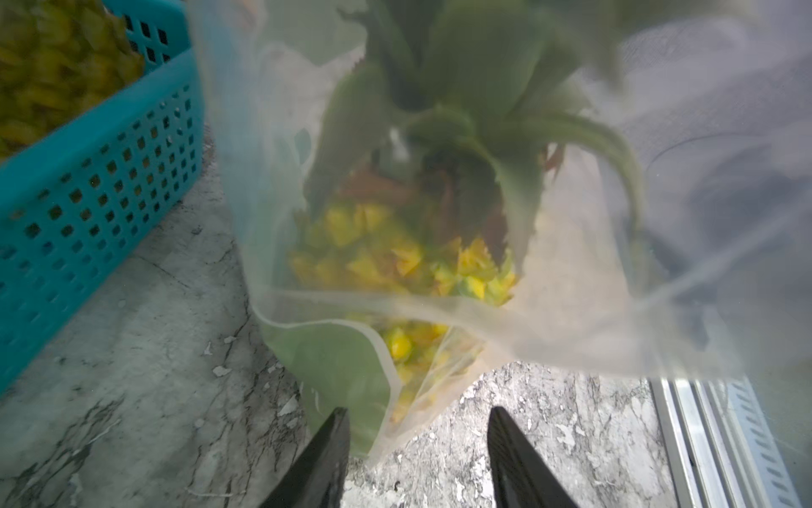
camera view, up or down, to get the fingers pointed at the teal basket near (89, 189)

up

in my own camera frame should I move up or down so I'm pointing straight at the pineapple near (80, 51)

up

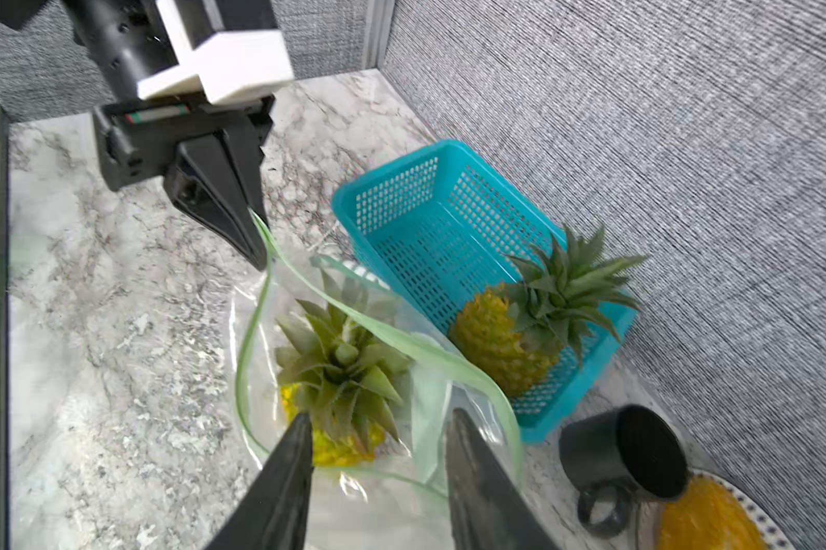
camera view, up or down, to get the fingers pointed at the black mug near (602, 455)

down

